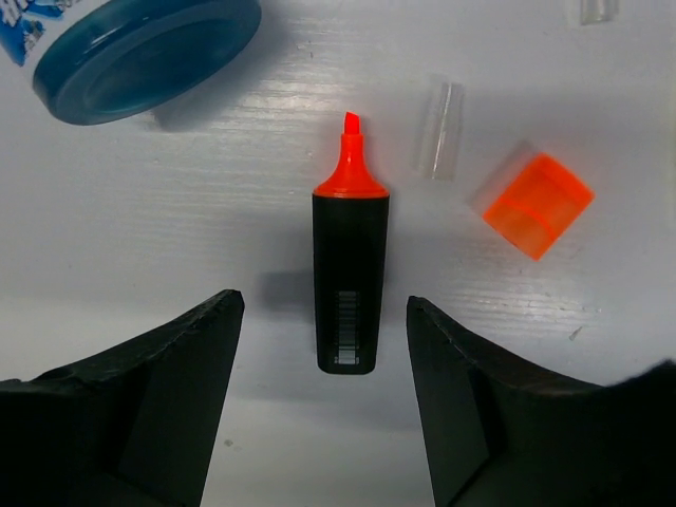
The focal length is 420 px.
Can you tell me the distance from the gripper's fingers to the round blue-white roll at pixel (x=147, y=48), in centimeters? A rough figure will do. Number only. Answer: 9
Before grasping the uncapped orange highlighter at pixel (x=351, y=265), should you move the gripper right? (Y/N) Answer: Y
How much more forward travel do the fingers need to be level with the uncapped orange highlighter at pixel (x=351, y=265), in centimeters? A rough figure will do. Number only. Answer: 1
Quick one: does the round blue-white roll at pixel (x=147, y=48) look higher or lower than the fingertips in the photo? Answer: higher
